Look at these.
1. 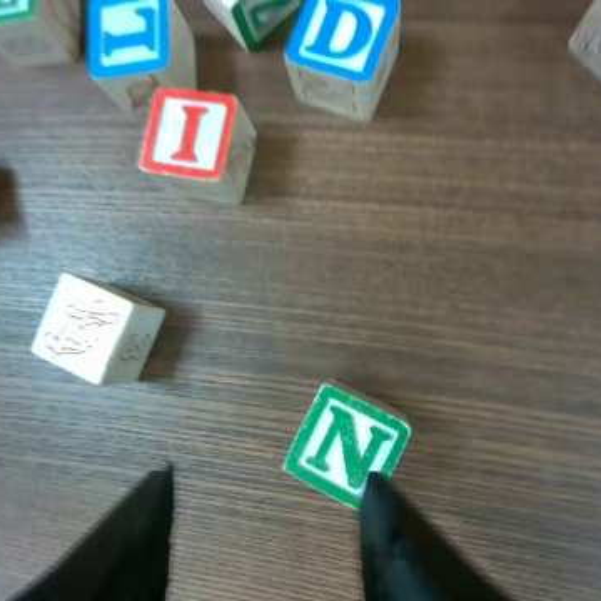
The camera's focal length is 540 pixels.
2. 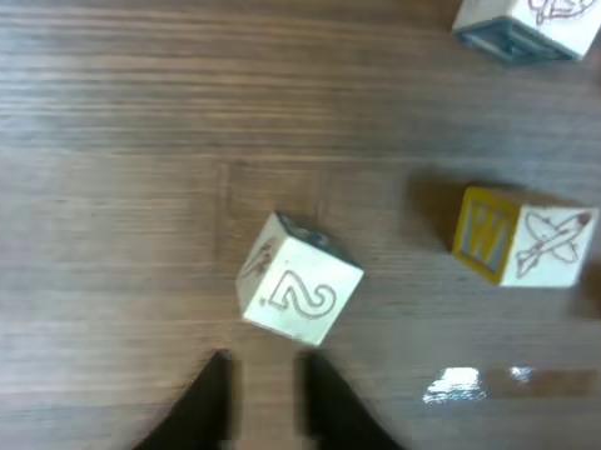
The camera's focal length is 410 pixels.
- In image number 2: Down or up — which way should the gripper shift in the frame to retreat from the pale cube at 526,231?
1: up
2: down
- 2
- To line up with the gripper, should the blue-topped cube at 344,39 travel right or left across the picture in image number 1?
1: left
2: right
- 1
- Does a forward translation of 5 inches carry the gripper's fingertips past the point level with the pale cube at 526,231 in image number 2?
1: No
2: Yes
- 2
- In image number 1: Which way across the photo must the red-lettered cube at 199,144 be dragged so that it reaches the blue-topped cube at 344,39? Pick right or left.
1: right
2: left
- 1
